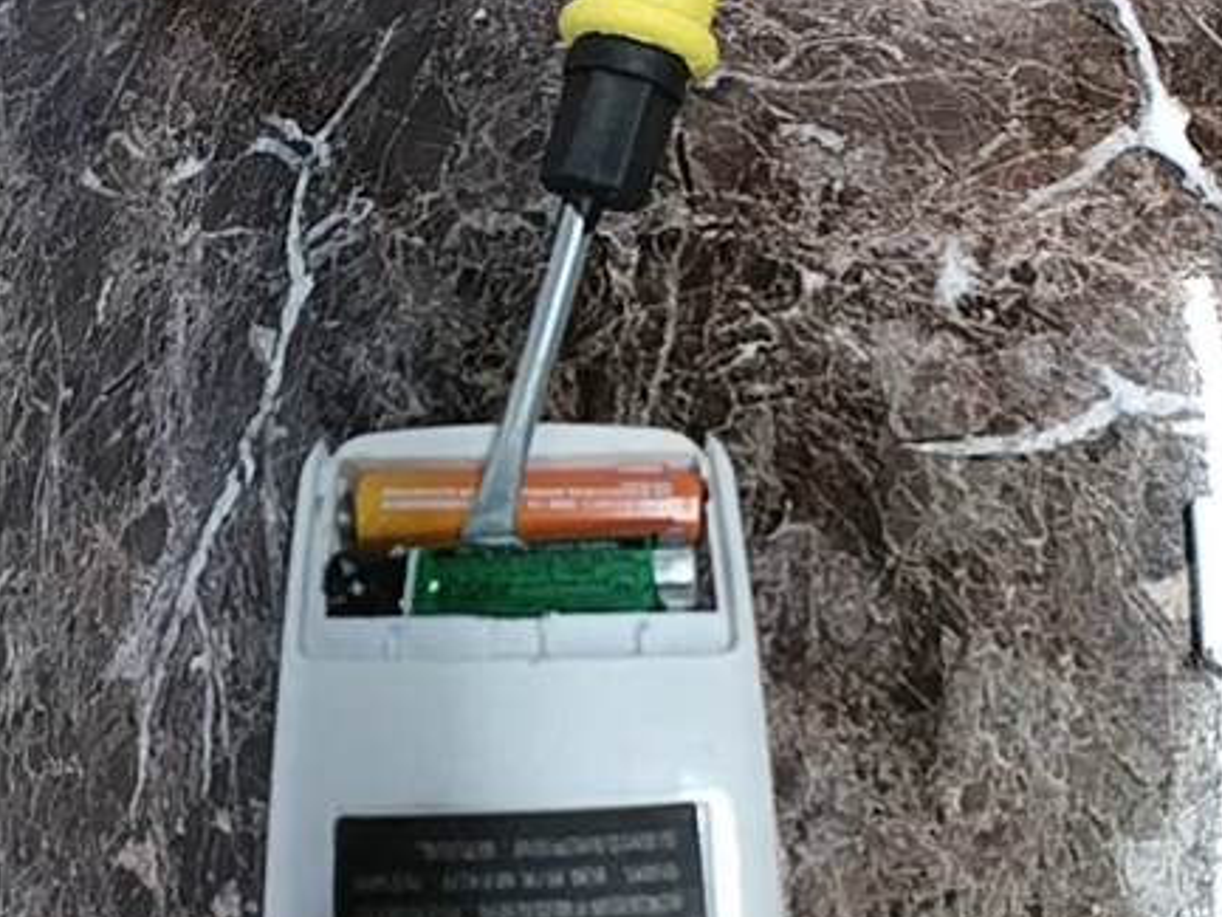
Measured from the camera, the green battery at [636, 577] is 11 centimetres away.
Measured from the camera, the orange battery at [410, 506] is 12 centimetres away.
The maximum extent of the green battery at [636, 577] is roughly 3 centimetres.
